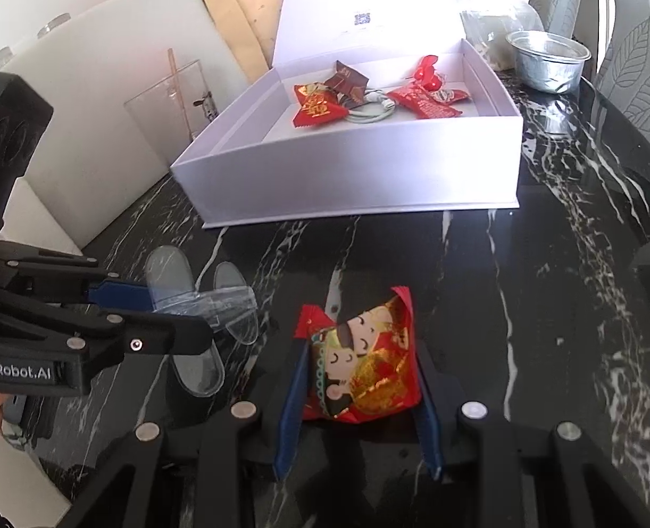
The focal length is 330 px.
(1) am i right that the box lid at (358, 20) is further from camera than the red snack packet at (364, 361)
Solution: Yes.
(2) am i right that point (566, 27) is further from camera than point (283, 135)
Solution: Yes.
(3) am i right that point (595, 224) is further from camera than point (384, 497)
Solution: Yes.
